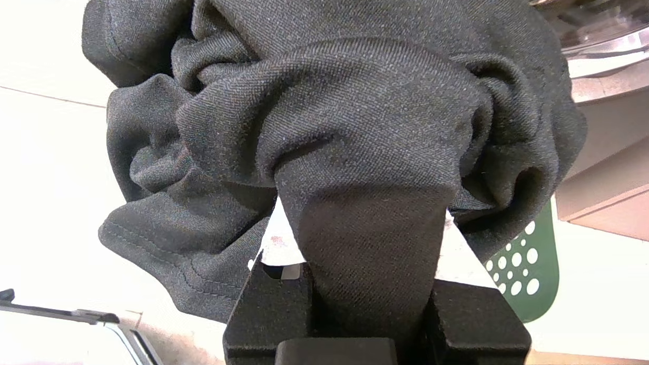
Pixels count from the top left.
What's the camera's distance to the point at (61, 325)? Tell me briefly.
Maybe 17.2 inches.

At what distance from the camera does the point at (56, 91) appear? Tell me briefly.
Close to 28.2 inches.

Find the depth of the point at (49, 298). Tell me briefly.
23.3 inches from the camera.

